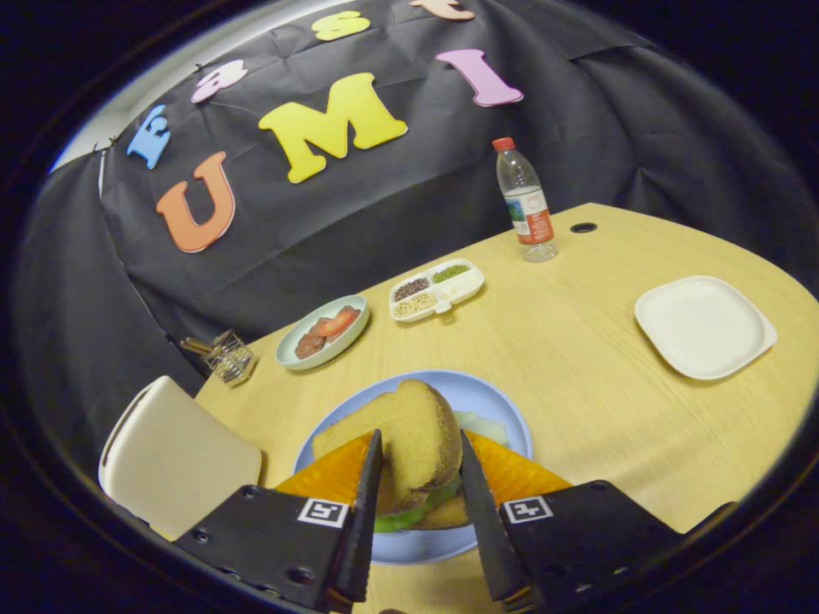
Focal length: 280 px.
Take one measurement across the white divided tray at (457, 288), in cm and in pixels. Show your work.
Physical size ≈ 16.9 cm
Edge pixels: (389, 311), (479, 270)
Size in pixels = √((479 − 389)² + (311 − 270)²) = 99 px
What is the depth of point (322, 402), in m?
0.31
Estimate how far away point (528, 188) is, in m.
0.35
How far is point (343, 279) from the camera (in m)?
0.74
